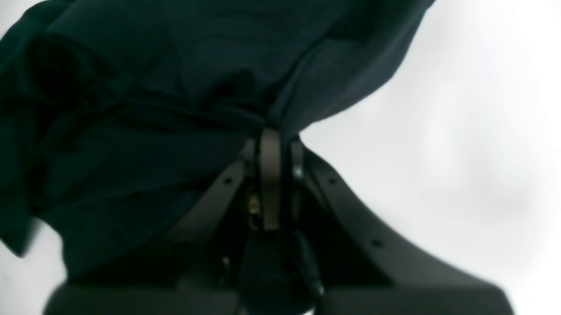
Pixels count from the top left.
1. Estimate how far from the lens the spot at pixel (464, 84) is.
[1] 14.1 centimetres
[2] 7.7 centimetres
1
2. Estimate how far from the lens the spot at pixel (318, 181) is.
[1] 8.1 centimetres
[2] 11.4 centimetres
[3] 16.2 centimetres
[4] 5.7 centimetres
1
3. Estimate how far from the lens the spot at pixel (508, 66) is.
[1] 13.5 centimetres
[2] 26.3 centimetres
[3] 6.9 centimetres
1
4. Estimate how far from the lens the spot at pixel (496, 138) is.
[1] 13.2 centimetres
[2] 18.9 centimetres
1
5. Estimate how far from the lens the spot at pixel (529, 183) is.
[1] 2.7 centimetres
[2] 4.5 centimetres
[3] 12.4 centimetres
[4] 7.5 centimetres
3
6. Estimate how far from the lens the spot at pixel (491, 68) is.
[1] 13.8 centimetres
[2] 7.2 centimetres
1
